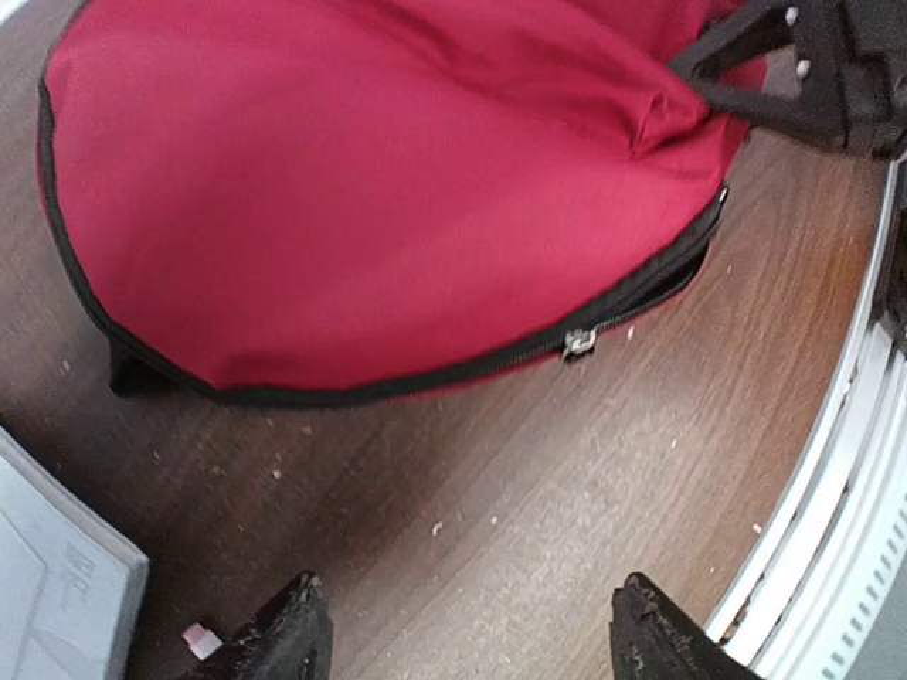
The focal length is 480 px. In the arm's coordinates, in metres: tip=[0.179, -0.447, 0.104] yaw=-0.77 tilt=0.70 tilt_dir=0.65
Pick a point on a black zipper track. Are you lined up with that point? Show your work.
Black zipper track: at (669, 272)
Going straight down, the gripper lands at: (442, 544)
Error right in the image ≈ 0.074 m
Error up in the image ≈ 0.095 m
Image right, in the arm's axes = (cos(yaw), sin(yaw)) = (cos(-0.77), sin(-0.77)) = (0.718, -0.696)
Image up, in the arm's axes = (-sin(yaw), cos(yaw)) = (0.696, 0.718)
Move = error right × image right + error up × image up = 0.074 × (0.718, -0.696) + 0.095 × (0.696, 0.718) = (0.119, 0.017) m
New position = tip + move = (0.179, -0.447) + (0.119, 0.017) = (0.298, -0.430) m
Length of the move = √(0.119² + 0.017²) = 0.120 m
Lined up (within 0.02 m)? 0.120 ≥ 0.02, so no
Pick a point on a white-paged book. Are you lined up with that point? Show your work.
White-paged book: at (74, 577)
Going straight down, the gripper lands at: (442, 544)
Error right in the image ≈ -0.147 m
Error up in the image ≈ -0.025 m
Image right, in the arm's axes = (cos(yaw), sin(yaw)) = (cos(-0.77), sin(-0.77)) = (0.718, -0.696)
Image up, in the arm's axes = (-sin(yaw), cos(yaw)) = (0.696, 0.718)
Move = error right × image right + error up × image up = -0.147 × (0.718, -0.696) + (-0.025) × (0.696, 0.718) = (-0.123, 0.084) m
New position = tip + move = (0.179, -0.447) + (-0.123, 0.084) = (0.056, -0.363) m
Length of the move = √((-0.123)² + 0.084²) = 0.149 m
Lined up (within 0.02 m)? 0.149 ≥ 0.02, so no
